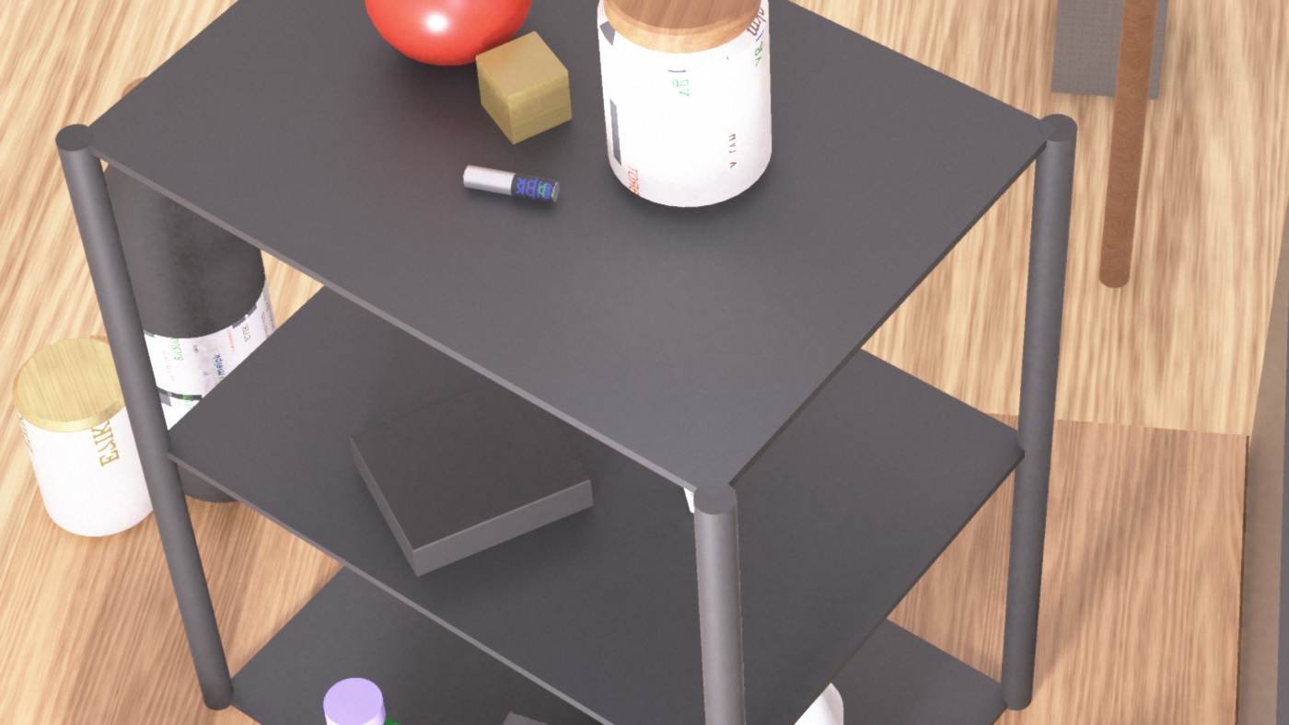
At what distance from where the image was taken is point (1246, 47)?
3.100 m

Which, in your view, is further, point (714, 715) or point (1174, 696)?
point (1174, 696)

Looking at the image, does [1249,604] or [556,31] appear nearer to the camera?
[556,31]

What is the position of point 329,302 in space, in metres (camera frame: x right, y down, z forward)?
(-0.175, -0.033, 1.759)

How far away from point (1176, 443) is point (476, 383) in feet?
1.616

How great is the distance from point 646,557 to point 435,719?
0.902ft

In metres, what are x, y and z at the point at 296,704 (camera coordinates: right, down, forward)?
(-0.205, 0.201, 1.865)

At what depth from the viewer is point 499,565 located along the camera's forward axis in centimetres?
163.4

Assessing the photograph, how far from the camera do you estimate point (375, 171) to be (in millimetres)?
1499

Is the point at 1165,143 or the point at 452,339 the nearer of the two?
the point at 452,339

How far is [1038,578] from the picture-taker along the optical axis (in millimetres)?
1753

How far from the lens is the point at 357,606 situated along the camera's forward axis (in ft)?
6.266

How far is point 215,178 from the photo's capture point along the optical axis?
150.1 centimetres

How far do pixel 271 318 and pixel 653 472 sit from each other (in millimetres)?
338

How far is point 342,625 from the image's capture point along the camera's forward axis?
1901 mm

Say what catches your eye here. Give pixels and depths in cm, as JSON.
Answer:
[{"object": "box", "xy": [470, 475], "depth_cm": 164.6}, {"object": "battery", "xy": [511, 183], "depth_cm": 147.7}]

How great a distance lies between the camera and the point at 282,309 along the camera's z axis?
9.623 feet

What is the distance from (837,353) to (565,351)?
121 millimetres
